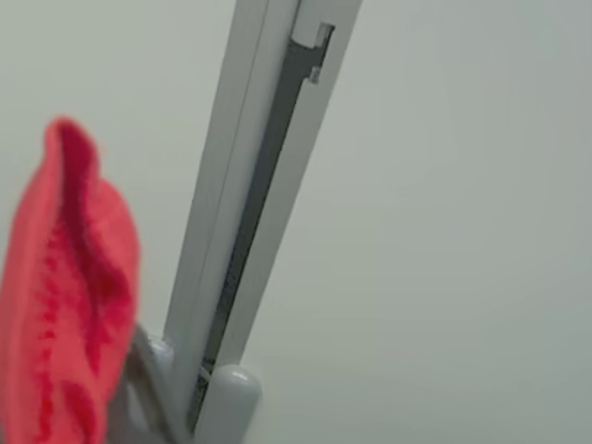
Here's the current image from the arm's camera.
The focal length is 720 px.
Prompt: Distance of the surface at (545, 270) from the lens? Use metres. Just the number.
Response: 0.48

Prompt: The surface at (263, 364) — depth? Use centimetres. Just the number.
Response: 54

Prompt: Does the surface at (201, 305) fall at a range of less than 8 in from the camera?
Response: no

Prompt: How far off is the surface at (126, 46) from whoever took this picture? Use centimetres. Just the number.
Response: 44

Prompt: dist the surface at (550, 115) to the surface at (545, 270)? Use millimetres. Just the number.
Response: 96

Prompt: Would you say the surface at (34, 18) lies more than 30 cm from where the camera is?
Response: yes

